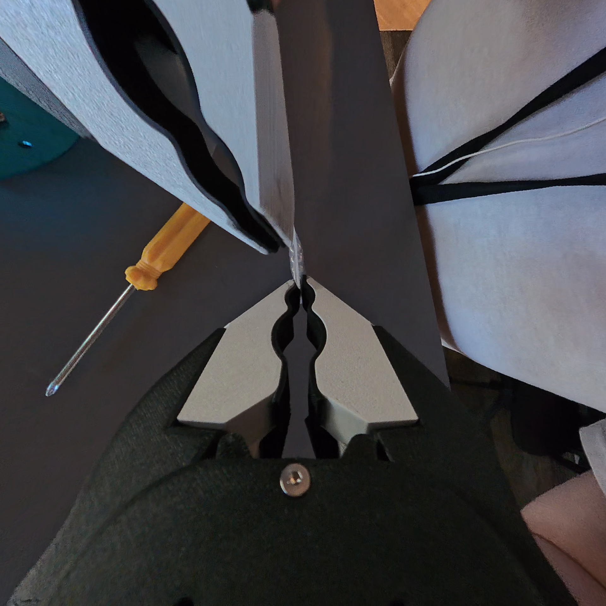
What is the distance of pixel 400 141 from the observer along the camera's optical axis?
0.658 feet

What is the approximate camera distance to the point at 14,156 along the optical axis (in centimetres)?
10.9

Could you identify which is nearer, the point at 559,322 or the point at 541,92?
the point at 541,92

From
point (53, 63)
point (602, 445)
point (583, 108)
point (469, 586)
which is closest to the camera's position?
point (469, 586)

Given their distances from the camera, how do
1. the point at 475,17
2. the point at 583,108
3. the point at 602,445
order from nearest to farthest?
1. the point at 583,108
2. the point at 475,17
3. the point at 602,445

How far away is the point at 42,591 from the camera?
0.134 feet

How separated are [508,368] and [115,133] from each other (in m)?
0.286

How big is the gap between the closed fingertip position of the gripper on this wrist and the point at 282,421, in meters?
0.107

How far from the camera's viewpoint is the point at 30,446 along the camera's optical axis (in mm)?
144

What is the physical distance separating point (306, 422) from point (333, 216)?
0.155 meters

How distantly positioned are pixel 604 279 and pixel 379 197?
0.145 metres

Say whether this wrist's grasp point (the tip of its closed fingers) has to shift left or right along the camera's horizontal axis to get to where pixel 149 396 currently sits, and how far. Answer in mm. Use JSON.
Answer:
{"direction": "left", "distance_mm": 42}

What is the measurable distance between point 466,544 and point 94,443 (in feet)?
0.634

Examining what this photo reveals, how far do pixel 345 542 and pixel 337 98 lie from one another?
23.7 cm

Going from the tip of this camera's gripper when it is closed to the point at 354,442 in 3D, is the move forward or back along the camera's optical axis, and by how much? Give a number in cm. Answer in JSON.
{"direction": "back", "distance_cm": 9.4}

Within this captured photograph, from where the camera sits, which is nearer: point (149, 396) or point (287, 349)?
point (149, 396)

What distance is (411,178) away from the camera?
8.29 inches

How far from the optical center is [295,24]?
174mm

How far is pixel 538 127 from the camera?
0.496ft

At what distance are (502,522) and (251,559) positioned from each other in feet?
0.151

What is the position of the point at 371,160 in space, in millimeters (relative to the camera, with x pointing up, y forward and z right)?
(110, 195, 52)

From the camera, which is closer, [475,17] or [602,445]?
[475,17]

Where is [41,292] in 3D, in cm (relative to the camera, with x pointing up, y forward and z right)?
(0.6, 14.2, -14.7)

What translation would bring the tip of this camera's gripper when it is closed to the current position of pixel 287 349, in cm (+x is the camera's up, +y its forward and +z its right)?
(-4.8, 3.1, -1.1)

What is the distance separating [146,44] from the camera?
0.080m

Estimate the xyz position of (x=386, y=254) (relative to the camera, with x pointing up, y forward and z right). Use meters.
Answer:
(0.039, 0.203, 0.067)

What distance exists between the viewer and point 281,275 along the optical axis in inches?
7.08
